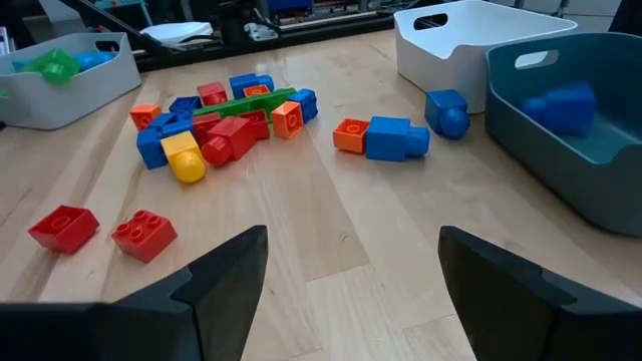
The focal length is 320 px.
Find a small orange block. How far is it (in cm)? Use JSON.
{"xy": [145, 111], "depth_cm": 40.1}
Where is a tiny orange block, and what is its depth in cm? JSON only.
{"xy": [348, 134], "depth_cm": 33.1}
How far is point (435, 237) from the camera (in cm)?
24.4
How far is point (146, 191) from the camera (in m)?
0.325
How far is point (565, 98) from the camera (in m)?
0.314
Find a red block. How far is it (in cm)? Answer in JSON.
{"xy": [65, 229], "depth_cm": 25.5}
